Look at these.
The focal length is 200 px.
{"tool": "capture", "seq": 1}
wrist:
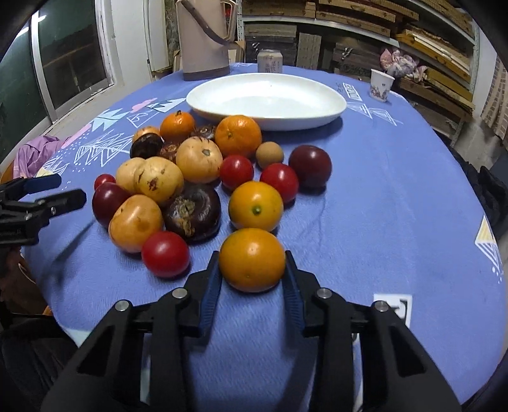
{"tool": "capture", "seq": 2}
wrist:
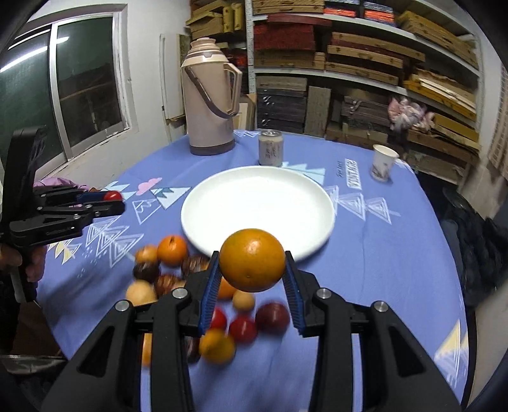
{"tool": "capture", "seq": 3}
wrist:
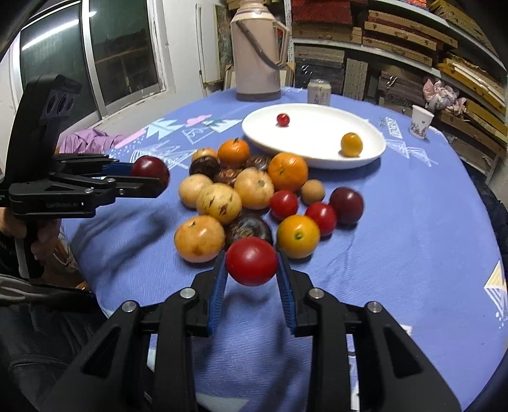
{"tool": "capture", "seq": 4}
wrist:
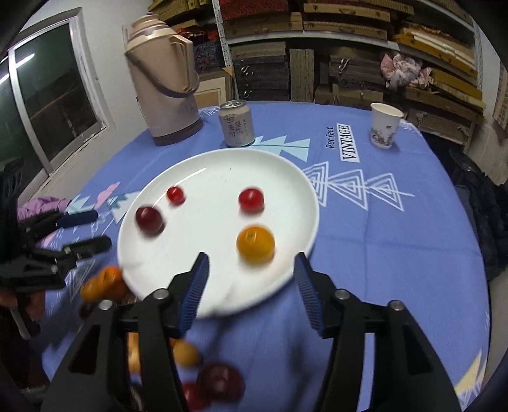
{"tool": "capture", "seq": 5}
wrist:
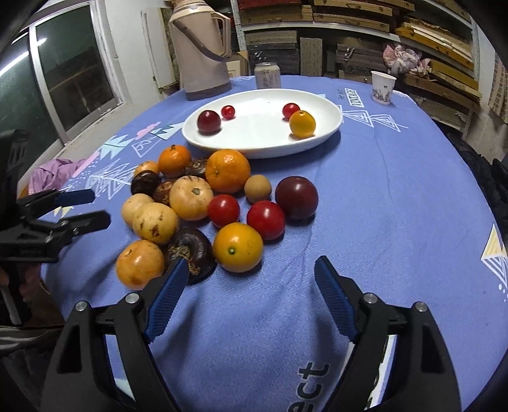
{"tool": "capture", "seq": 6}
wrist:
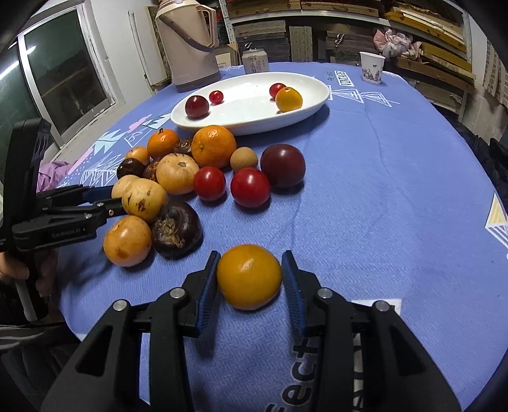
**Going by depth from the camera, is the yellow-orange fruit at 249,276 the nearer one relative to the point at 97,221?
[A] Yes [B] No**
A

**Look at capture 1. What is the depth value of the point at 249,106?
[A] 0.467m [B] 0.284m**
B

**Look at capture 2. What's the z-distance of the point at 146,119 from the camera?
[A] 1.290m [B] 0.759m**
A

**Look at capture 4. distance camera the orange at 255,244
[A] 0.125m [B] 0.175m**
B

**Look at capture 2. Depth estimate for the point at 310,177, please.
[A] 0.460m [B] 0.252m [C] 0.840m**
A

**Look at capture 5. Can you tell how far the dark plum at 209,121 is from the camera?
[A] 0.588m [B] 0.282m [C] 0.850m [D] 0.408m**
B

